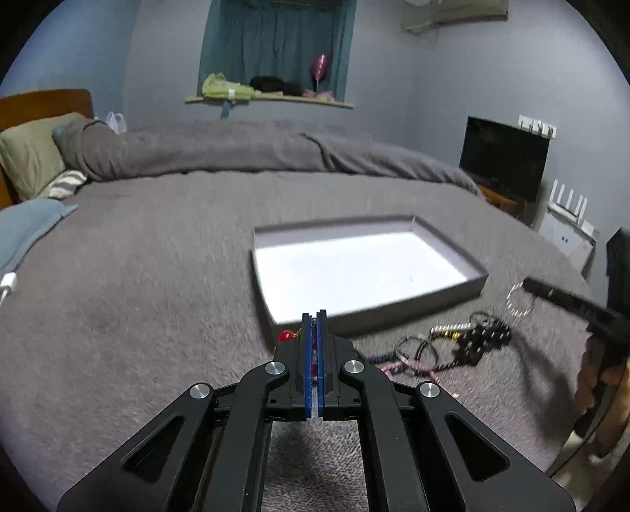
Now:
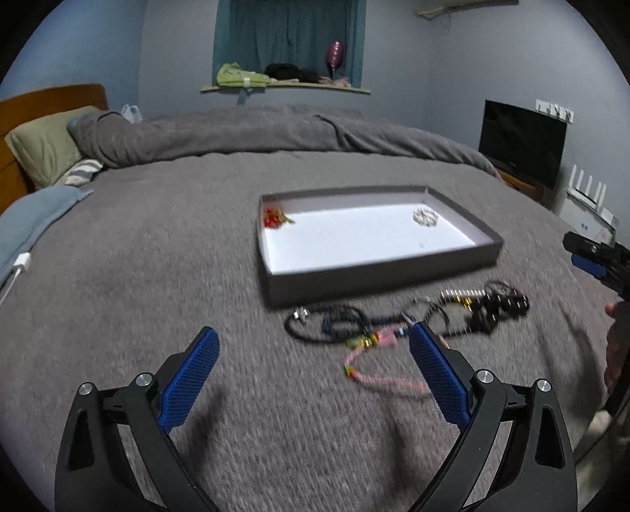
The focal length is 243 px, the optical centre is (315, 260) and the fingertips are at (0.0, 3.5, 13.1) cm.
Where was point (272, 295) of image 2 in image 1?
[274, 338]
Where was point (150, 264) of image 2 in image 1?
[145, 299]
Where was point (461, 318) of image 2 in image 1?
[449, 352]
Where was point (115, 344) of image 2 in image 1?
[122, 388]
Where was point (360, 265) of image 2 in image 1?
[357, 310]
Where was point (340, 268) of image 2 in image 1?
[339, 314]
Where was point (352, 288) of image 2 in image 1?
[349, 330]
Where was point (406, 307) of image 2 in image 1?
[399, 345]
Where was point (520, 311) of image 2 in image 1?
[503, 341]
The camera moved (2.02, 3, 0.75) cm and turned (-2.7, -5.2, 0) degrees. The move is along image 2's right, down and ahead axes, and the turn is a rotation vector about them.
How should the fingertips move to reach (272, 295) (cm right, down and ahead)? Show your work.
In image 1: (274, 338)
Lens distortion: too large to triangulate
Estimated depth ≈ 19.6 cm
Right of the camera = (x − centre x) × depth ÷ focal length = (272 − 315) × 19.6 ÷ 243 = -3.5 cm
Down from the camera = (y − centre y) × depth ÷ focal length = (295 − 260) × 19.6 ÷ 243 = 2.8 cm
From the fingertips = (right, down, depth) − fingertips = (-3.5, 2.8, 19.6) − (0.0, 3.5, 13.1) = (-3.5, -0.7, 6.5) cm
Would closing now pinch that exact spot? no
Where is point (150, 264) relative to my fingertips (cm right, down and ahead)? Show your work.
In image 1: (145, 299)
Lens distortion: too large to triangulate
Estimated depth ≈ 24.0 cm
Right of the camera ≈ -19.5 cm
Down from the camera ≈ 0.6 cm
From the fingertips = (right, down, depth) − fingertips = (-19.5, 0.6, 24.0) − (0.0, 3.5, 13.1) = (-19.5, -2.9, 10.9) cm
Would closing now pinch that exact spot? no
